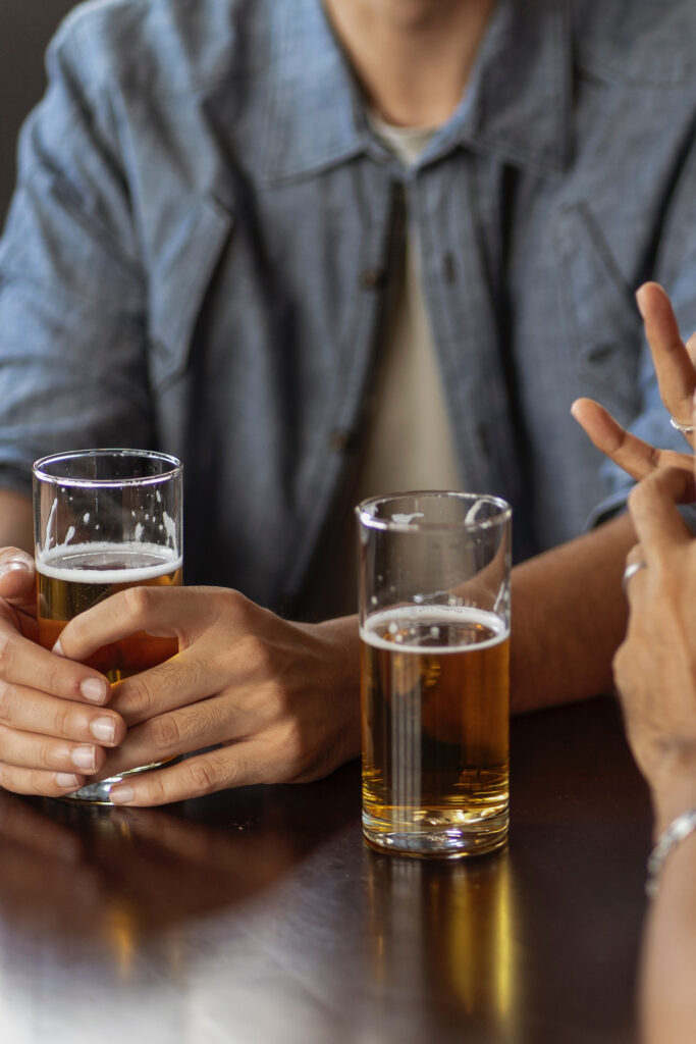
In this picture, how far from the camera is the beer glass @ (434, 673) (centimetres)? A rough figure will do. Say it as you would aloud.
Seventy-eight centimetres
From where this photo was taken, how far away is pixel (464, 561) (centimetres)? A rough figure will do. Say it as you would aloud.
Seventy-nine centimetres
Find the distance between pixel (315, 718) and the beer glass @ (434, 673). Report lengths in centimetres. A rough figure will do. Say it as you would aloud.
Twelve centimetres
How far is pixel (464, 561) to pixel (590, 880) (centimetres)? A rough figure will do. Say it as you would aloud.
Fourteen centimetres
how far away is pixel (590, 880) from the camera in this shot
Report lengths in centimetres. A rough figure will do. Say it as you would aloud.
Seventy-nine centimetres
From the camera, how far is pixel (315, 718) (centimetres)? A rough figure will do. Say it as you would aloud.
Eighty-eight centimetres
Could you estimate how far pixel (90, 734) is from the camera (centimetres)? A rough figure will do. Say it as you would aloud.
Eighty-four centimetres
